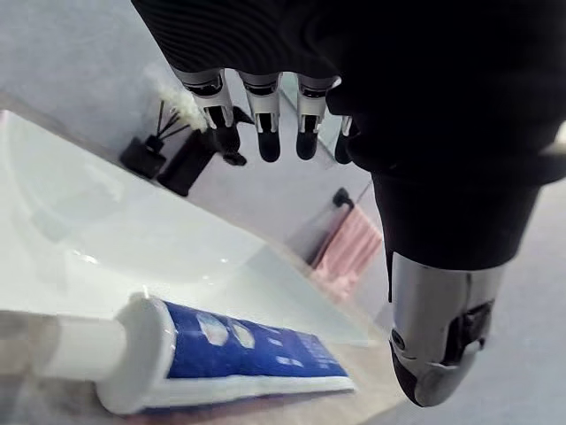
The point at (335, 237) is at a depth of 89.6 cm.
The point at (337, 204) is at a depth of 85.9 cm.
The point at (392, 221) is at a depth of 6.4 cm.
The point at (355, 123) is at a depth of 6.2 cm.
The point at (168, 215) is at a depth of 40.1 cm.
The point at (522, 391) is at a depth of 114.1 cm.
